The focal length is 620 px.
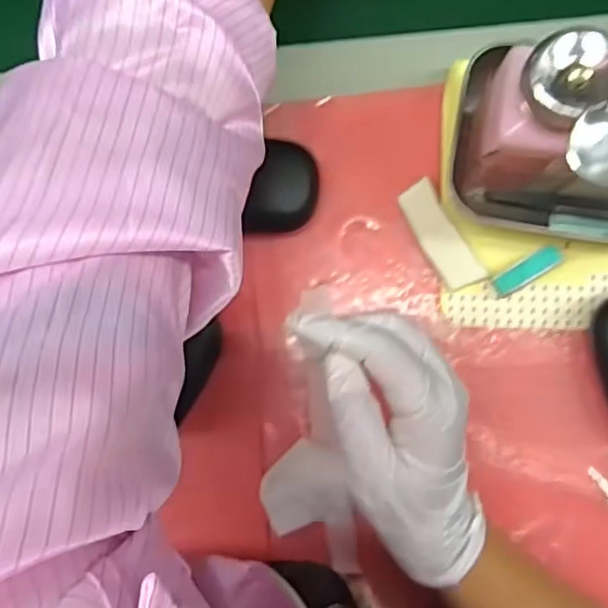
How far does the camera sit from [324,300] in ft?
1.272

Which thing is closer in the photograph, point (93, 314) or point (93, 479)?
point (93, 479)

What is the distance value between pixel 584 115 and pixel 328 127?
0.588ft

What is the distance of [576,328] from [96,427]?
0.297 metres

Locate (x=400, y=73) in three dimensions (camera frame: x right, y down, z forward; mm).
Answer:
(78, -187, 494)

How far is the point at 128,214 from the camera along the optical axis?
213 millimetres

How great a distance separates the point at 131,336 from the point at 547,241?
0.271 m

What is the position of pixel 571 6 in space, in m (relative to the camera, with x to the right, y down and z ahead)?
(0.242, -0.269, 0.545)

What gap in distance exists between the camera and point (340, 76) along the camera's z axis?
1.639 feet

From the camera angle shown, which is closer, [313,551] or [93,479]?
[93,479]

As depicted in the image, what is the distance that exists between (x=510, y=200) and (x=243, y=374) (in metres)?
0.194

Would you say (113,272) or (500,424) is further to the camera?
(500,424)

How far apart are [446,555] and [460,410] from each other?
0.071 meters

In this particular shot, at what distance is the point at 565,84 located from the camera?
0.250 metres

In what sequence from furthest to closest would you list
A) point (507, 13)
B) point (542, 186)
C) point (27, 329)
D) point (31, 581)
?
point (507, 13) → point (542, 186) → point (27, 329) → point (31, 581)

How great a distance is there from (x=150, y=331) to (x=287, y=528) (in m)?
0.214

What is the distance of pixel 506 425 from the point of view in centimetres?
37.1

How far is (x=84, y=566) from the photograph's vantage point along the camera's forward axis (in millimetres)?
167

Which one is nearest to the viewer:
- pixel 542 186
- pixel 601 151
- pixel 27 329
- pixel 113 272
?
pixel 27 329

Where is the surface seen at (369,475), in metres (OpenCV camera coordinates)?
(0.029, 0.075, 0.274)

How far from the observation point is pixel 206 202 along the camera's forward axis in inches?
9.07

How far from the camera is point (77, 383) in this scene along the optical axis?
0.612 feet

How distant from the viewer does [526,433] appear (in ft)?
1.218
